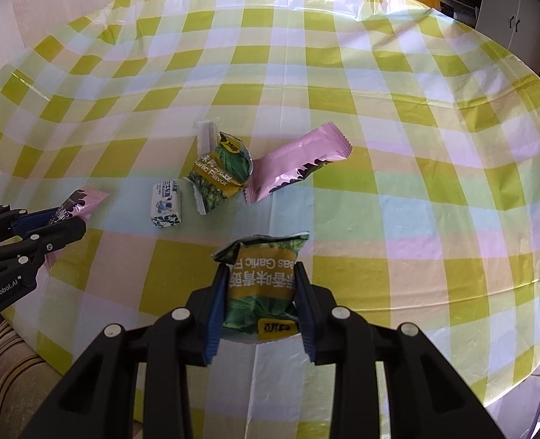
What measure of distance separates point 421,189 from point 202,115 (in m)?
0.239

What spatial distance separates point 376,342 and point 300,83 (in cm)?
29.4

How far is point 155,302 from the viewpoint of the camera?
137 millimetres

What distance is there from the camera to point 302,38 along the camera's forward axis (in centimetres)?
30.1

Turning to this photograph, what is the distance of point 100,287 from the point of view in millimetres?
138

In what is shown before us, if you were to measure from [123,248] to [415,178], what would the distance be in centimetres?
26.4

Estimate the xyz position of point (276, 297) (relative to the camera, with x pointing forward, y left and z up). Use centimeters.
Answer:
(10.4, -0.3, -3.6)

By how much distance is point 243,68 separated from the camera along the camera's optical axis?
0.282 metres

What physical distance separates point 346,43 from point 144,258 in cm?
41.2

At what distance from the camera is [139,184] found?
185mm

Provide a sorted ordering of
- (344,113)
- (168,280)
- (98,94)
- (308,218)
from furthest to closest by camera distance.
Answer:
(98,94)
(344,113)
(308,218)
(168,280)

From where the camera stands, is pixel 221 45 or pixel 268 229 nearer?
pixel 268 229

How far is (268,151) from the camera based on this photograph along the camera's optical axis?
201mm

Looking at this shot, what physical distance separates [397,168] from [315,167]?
9.6 cm

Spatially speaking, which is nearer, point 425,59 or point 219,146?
point 219,146

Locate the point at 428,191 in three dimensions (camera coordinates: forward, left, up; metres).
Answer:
(0.182, -0.150, 0.025)

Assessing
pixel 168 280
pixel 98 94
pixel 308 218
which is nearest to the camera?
pixel 168 280

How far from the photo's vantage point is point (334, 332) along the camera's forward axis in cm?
7.4

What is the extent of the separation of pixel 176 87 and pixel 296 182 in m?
0.234

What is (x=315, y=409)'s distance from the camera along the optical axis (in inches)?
4.10

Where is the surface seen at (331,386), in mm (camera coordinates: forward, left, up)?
(112, -38, -102)

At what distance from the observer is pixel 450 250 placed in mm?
153

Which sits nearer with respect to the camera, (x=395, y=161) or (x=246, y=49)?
(x=395, y=161)
